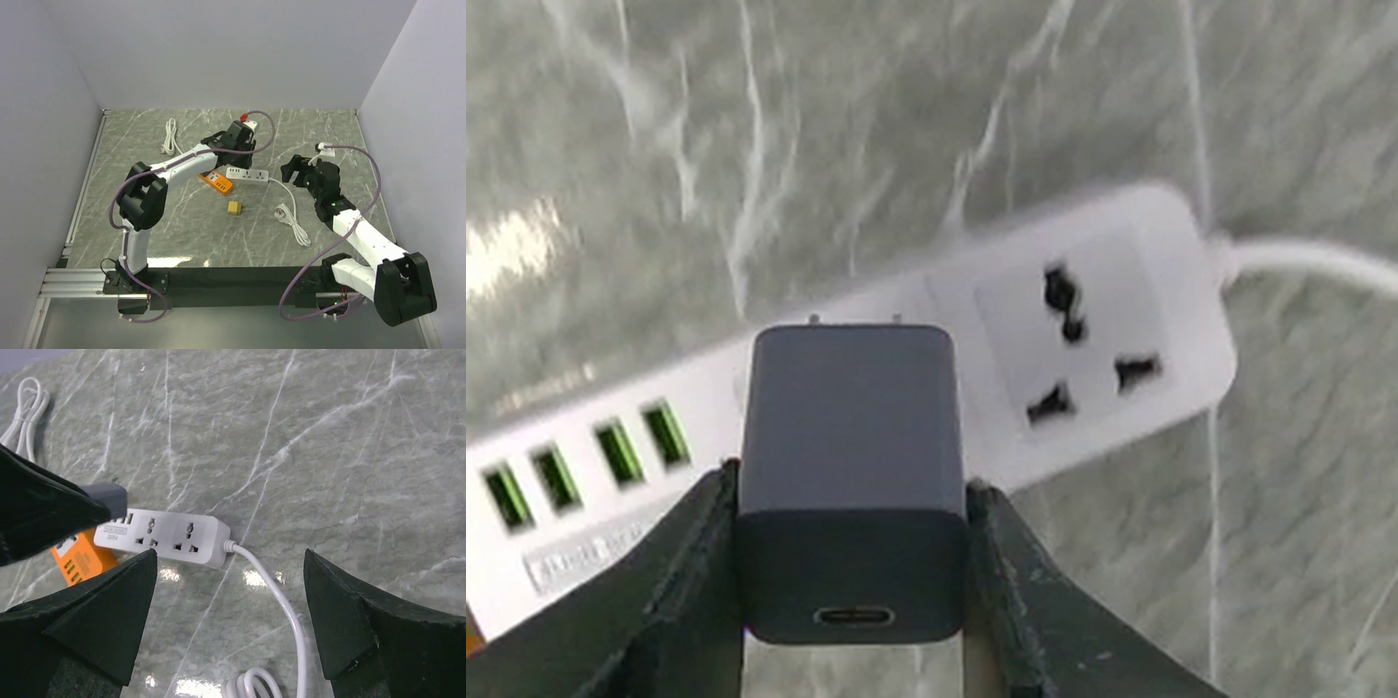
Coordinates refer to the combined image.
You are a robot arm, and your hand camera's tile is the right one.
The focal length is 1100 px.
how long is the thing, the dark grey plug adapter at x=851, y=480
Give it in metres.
0.041 m.
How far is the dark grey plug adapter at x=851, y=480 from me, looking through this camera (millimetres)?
130 mm.
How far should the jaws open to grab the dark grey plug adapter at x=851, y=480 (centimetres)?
2.6 cm.
